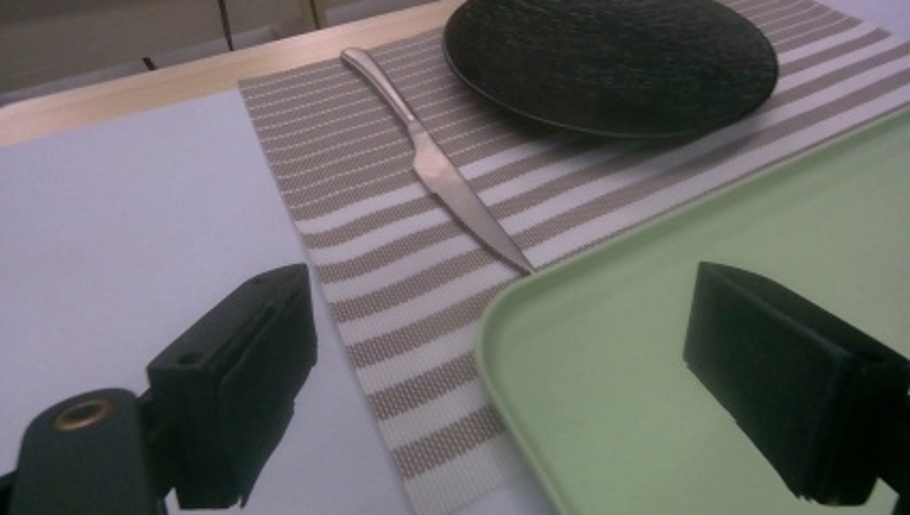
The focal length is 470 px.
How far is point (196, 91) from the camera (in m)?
0.34
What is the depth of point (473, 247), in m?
0.22
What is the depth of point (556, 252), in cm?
22.0
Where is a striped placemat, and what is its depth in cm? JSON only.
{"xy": [569, 187], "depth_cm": 24.6}
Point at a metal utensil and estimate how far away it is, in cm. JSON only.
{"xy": [436, 172], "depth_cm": 25.1}
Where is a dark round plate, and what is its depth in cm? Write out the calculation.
Position in the image: (636, 69)
Edge pixels: (453, 68), (775, 68)
Apparent size = 775 − 453 = 322 px
Physical size ≈ 19.6 cm
Distance from the camera = focal length × physical size ÷ apparent size = 470 × 19.6 ÷ 322 = 28.6 cm
